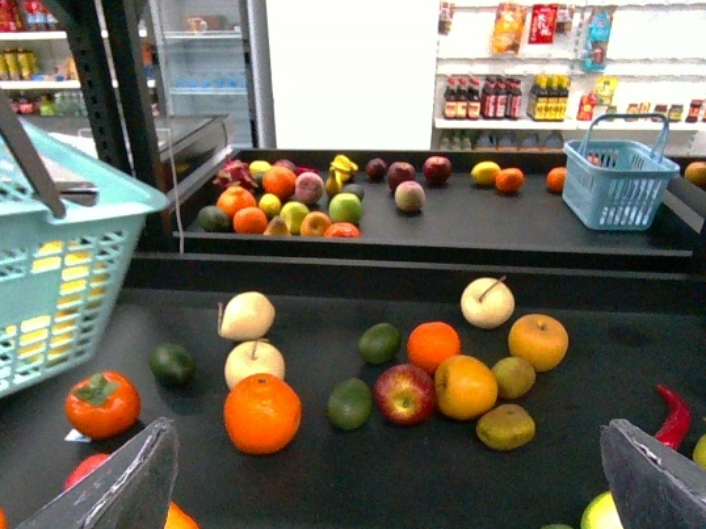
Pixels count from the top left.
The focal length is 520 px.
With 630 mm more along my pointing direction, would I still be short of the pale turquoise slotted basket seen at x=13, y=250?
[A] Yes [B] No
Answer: B
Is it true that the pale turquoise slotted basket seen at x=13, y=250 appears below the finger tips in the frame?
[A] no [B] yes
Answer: A
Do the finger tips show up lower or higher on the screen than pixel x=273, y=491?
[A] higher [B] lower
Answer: A
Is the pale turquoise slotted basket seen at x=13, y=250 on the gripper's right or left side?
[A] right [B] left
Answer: B
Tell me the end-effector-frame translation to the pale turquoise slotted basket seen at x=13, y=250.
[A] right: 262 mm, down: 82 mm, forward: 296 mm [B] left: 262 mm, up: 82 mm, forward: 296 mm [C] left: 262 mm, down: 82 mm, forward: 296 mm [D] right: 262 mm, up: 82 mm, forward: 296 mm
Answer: C
